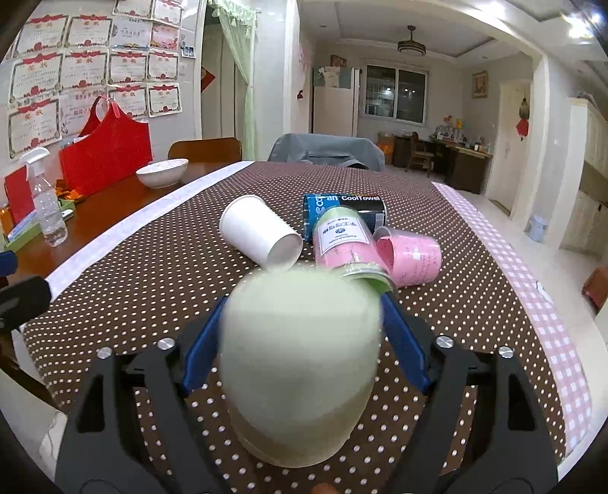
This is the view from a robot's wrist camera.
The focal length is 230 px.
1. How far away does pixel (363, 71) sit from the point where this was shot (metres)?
3.880 m.
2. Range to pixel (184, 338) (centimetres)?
7.4 cm or so.
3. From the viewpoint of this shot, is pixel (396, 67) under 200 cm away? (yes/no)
No
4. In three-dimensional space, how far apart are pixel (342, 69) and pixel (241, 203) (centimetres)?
Around 386.6 cm.
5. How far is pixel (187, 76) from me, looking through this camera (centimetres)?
Somewhere near 113.5 cm.
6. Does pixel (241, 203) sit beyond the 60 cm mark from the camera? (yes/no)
No
